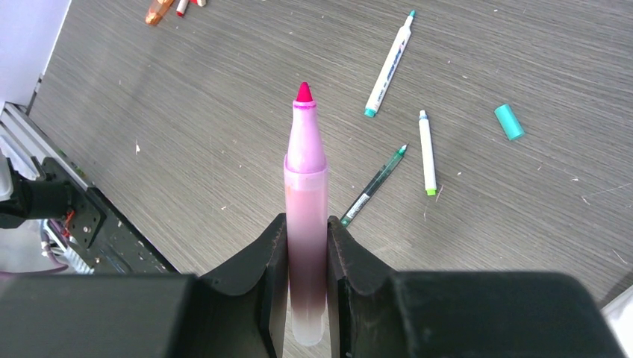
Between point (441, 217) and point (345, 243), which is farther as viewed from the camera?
point (441, 217)

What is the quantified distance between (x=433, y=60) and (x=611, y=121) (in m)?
0.151

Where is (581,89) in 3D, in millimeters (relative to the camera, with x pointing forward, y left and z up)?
(262, -221, 77)

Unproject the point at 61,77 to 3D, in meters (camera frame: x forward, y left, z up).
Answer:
(0.590, 0.465, 0.196)

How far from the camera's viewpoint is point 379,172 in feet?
1.058

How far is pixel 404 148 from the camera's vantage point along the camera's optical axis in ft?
1.037

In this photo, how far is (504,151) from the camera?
0.283 m

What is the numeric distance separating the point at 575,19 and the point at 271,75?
0.298 meters

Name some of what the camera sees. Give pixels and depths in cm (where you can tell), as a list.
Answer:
- pink pen (305, 171): 10.0 cm
- orange cap (158, 10)
- teal cap (509, 121): 27.5 cm
- dark green pen (373, 186): 32.5 cm

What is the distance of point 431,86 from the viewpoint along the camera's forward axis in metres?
0.313

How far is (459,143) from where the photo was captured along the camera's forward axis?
299mm

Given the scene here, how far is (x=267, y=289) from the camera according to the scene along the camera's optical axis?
0.086 metres

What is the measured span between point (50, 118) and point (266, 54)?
480 millimetres

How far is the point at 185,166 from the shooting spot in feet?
1.456

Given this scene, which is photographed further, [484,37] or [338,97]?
[338,97]

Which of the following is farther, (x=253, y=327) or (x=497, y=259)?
(x=497, y=259)

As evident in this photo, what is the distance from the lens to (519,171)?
27.8 cm

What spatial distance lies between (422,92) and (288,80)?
0.507ft
